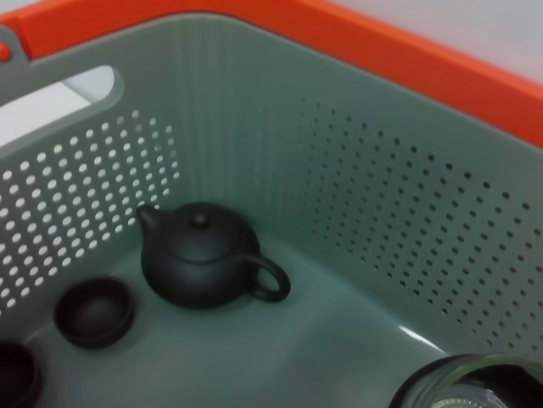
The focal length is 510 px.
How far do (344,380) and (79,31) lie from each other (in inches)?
10.15

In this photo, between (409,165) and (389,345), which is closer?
(409,165)

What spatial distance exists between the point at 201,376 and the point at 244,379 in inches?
1.09

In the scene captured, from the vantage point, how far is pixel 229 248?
0.344 m

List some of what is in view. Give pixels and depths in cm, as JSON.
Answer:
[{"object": "dark teapot", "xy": [203, 254], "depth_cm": 33.7}, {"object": "small dark cup", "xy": [93, 310], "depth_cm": 34.8}]

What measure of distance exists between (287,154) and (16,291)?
0.624 ft

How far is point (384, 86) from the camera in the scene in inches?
10.56

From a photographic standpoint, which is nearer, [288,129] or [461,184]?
[461,184]

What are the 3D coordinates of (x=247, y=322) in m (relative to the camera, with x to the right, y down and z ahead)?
(-0.020, 0.080, 0.357)

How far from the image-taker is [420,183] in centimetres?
28.7

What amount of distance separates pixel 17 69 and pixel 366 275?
0.807ft

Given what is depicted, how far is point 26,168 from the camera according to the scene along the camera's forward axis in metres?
0.284

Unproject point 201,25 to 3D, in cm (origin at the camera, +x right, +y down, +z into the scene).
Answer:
(-4.4, -10.6, 30.3)

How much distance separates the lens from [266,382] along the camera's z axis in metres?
0.329

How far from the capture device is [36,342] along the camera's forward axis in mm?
340

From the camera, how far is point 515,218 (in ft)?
0.857

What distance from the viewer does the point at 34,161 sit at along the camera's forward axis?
0.285 m
